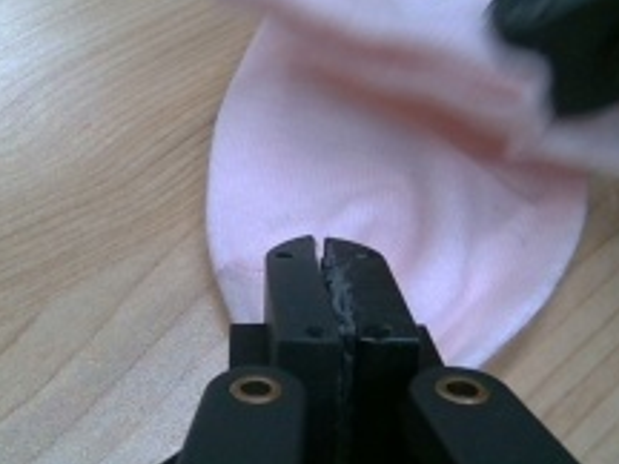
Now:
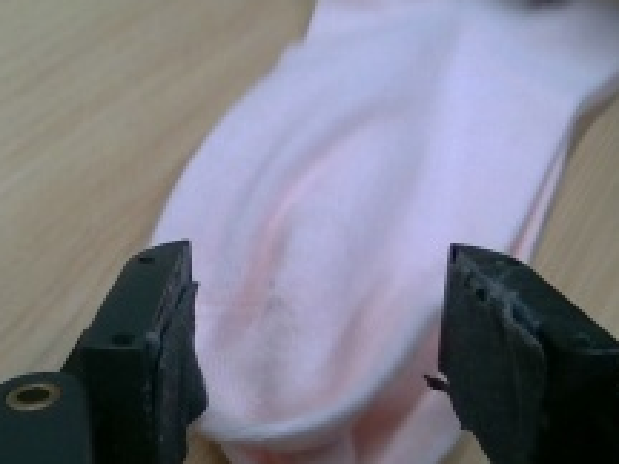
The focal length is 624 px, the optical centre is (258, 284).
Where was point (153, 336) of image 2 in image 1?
on the gripper
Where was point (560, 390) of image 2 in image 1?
on the gripper
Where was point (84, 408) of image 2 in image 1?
on the gripper
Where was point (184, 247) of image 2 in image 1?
on the gripper
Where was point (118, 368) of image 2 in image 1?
on the gripper
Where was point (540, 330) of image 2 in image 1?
on the gripper
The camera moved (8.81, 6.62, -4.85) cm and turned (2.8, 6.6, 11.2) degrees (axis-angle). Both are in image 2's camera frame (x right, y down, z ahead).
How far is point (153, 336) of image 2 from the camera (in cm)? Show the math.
Match in image 1: it moves with the camera, so can't triangulate
Depth ≈ 7.1 cm
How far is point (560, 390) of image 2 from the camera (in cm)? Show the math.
Match in image 1: it moves with the camera, so can't triangulate
Depth ≈ 6.9 cm
